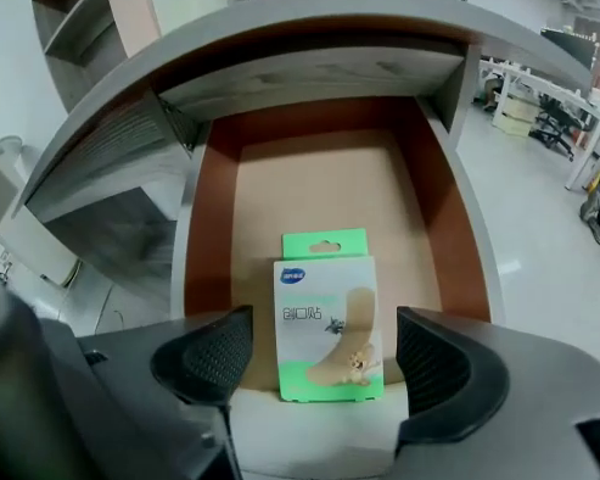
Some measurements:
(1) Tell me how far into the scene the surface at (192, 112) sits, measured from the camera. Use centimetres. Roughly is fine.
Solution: 10 cm.
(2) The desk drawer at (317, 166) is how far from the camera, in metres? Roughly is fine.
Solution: 0.15 m.
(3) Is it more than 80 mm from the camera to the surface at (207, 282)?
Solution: Yes.
